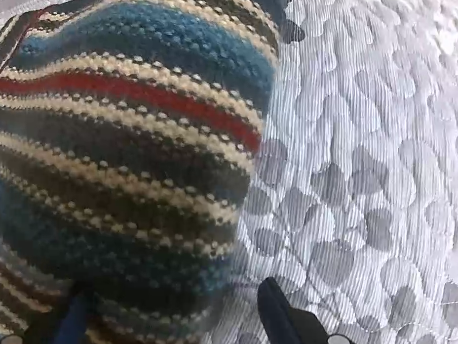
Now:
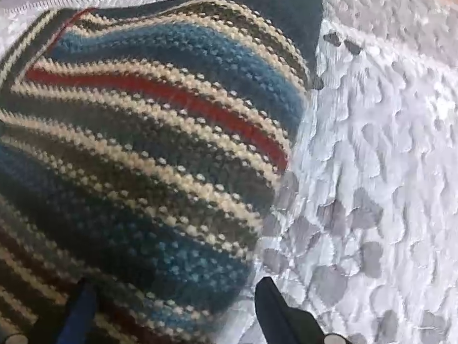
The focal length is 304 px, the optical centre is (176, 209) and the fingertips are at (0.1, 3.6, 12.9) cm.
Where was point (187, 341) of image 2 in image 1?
out of view
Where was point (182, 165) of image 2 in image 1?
[124, 165]
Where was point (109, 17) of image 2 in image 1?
[66, 11]
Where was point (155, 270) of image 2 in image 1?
[130, 284]
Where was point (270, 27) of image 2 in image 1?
out of view
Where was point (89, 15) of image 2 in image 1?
[47, 14]
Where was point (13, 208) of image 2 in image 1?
out of view
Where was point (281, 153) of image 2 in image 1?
[247, 127]
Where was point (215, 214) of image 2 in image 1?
[167, 214]
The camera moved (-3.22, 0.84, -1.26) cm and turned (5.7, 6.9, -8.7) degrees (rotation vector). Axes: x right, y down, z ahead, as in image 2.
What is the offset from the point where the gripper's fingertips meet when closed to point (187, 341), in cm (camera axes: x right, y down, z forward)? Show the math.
Same point in image 1: out of view, so can't triangulate
Depth by eye ~ 11.7 cm
Right of the camera ~ 0.4 cm
Down from the camera ~ 5.4 cm
Offset = (right, down, depth) - fingertips = (0.4, 5.4, 11.7) - (0.1, 3.6, 12.9) = (0.3, 1.8, -1.2) cm
Is that point where the fingertips would close? maybe
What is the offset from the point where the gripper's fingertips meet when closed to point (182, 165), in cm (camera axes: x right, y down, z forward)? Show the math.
Same point in image 1: (124, 165)
Lens distortion: small
With the camera's turn undone = (124, 165) rotated by (-5.7, -6.9, 8.7) degrees = (91, 184)
Parallax in x = 91 - 182 = -91 px
Pixels from centre = 91 - 176 = -85 px
Depth = (focal length * move right - pixels from centre * move ahead) / parallax = (304 * (-3.22) - (-85) * (-1.26)) / (-91) = (-978.88 - 107.1) / (-91) = -1085.98 / (-91) = 11.9 cm
Right of the camera = (x - centre x) * depth / focal length = (182 - 176) * 11.9 / 304 = 0.2 cm
Down from the camera = (y - centre y) * depth / focal length = (165 - 209) * 11.9 / 304 = -1.7 cm
Offset = (right, down, depth) - fingertips = (0.2, -1.7, 11.9) - (0.1, 3.6, 12.9) = (0.1, -5.3, -1.0) cm
Is that point where the fingertips would close? no
